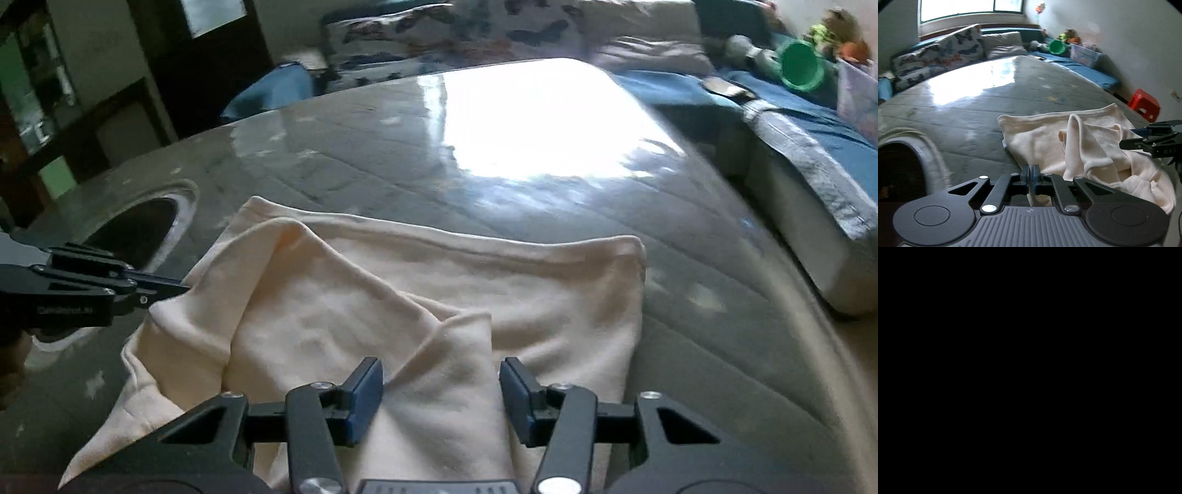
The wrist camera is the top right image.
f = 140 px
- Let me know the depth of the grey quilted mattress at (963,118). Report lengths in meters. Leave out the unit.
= 0.238
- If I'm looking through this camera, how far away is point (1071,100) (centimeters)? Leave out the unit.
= 32.3
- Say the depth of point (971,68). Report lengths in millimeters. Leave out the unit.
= 414
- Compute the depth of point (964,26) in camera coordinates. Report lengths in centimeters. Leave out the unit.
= 150.5
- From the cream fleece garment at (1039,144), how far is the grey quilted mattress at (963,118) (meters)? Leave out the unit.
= 0.150
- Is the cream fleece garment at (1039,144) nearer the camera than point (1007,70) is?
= Yes
